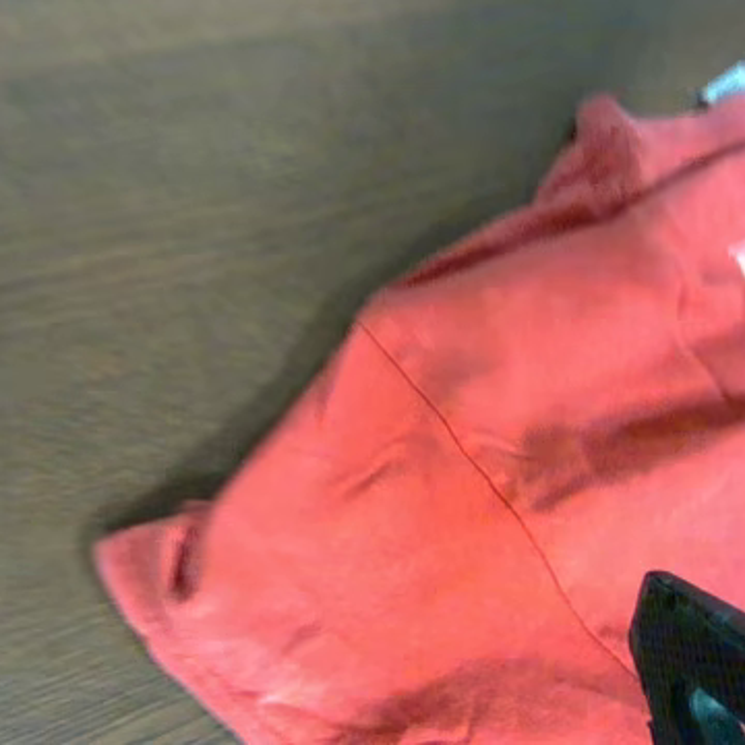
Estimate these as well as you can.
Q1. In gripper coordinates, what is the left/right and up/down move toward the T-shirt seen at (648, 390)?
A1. Shift 13.1 cm to the right and 4.8 cm down.

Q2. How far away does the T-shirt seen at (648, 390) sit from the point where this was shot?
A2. Close to 26.0 cm.

